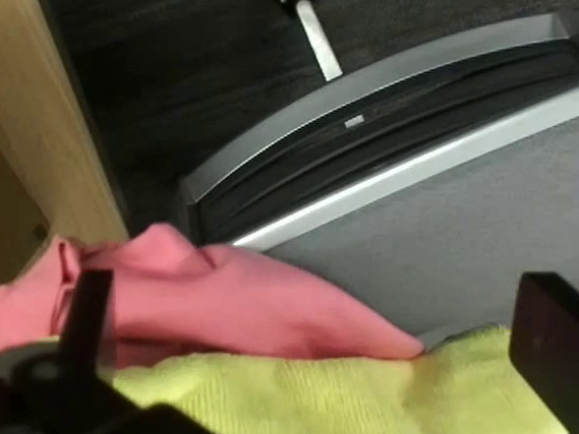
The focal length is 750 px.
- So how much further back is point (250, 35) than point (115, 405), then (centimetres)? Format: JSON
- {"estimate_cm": 119.8}
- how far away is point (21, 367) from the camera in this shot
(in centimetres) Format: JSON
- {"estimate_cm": 11.0}
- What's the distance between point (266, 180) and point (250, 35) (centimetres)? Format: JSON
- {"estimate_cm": 57.0}
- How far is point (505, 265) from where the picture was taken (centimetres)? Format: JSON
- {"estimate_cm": 27.2}
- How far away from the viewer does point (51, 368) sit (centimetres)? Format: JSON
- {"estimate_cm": 11.1}
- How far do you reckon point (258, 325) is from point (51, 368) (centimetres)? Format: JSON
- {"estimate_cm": 13.7}
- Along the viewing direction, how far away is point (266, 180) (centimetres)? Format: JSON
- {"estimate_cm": 80.5}
